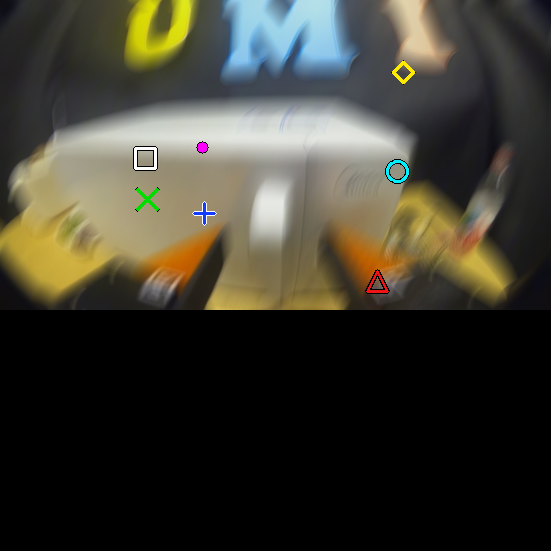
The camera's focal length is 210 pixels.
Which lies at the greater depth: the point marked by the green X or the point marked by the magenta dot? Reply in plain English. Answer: Of the point marked by the green X and the point marked by the magenta dot, the more remote from the camera is the point marked by the green X.
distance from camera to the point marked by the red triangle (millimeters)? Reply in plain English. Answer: In camera coordinates, the point marked by the red triangle has a depth of 68mm.
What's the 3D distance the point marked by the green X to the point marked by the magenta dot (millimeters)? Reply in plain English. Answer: distance from the point marked by the green X to the point marked by the magenta dot is roughly 77mm
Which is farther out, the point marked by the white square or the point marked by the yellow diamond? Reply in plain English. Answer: For the point marked by the white square versus the point marked by the yellow diamond, the deeper object is the point marked by the yellow diamond.
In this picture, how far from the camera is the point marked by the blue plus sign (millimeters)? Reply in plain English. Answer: The point marked by the blue plus sign sits 143mm from the camera.
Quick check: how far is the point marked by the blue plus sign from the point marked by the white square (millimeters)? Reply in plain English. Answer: A string stretched from the point marked by the blue plus sign to the point marked by the white square would measure 62mm.
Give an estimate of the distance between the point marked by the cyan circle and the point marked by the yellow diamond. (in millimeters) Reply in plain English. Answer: The direct distance between the point marked by the cyan circle and the point marked by the yellow diamond works out to 462mm.
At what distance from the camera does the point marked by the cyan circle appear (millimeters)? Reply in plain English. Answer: The range from the camera to the point marked by the cyan circle is 115mm.
